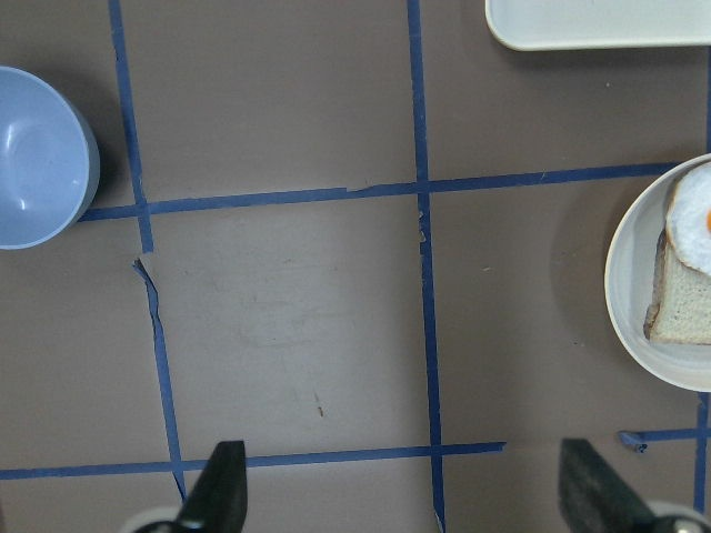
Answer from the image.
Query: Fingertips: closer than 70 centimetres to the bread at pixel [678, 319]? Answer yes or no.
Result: Yes.
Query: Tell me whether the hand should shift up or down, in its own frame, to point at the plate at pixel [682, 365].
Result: The gripper should go down.
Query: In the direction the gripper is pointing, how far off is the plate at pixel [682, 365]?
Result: Around 28.1 centimetres to go.
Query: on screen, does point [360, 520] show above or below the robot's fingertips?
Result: In the photo, point [360, 520] is below the robot's fingertips.
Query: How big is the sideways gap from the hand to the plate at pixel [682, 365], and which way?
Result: About 26.5 centimetres to the right, I think.
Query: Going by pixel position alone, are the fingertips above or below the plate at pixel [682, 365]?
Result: The fingertips appear below the plate at pixel [682, 365] in the photo.
